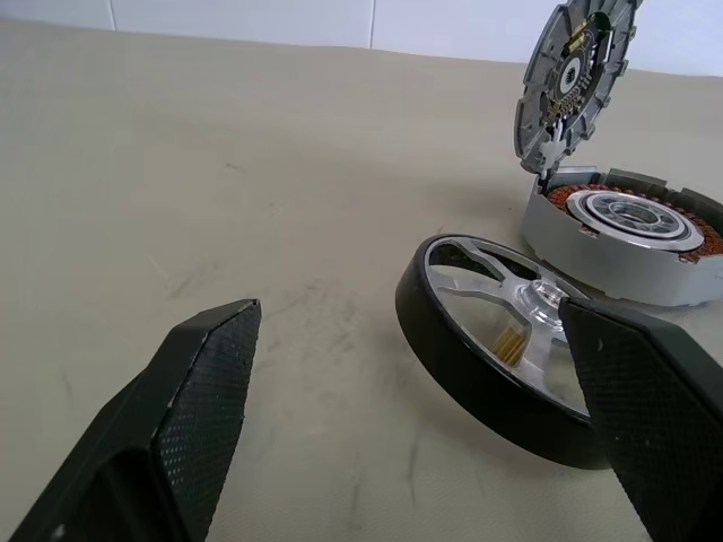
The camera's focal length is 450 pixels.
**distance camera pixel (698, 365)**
Approximately 66 mm

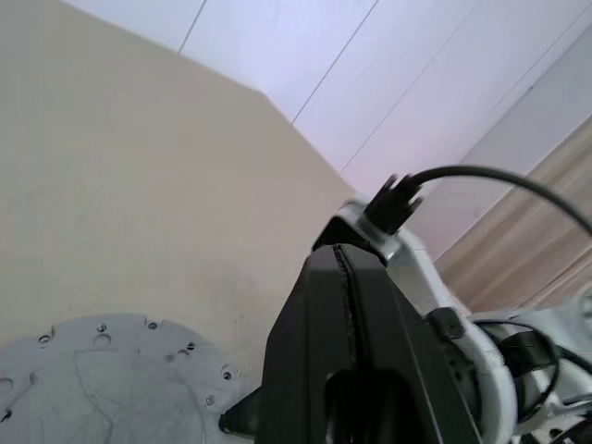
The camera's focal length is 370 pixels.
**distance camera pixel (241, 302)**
Approximately 294 mm

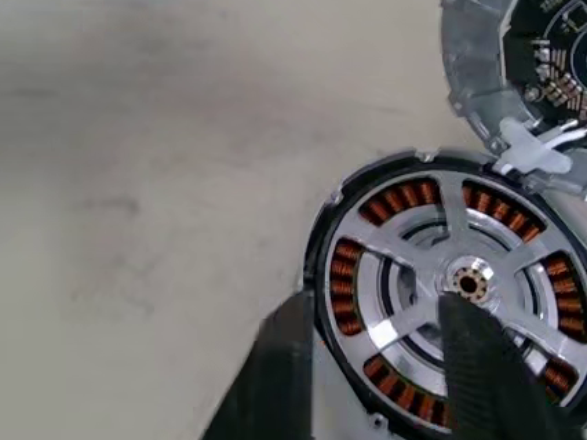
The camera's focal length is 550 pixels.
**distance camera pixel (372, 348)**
Approximately 134 mm

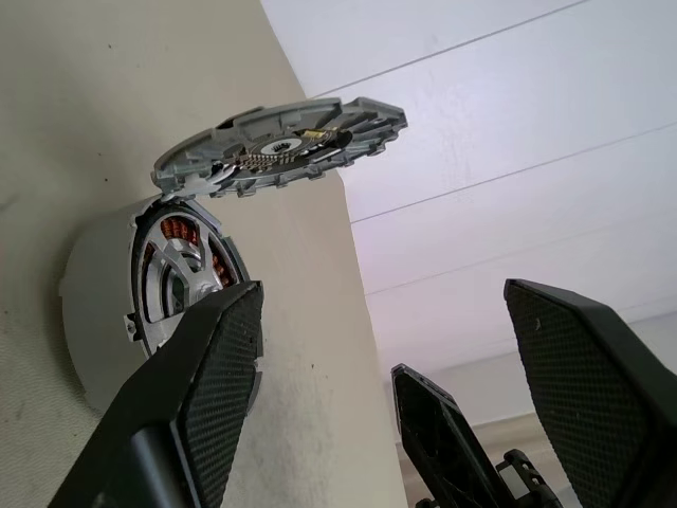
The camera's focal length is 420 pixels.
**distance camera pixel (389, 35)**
Approximately 702 mm

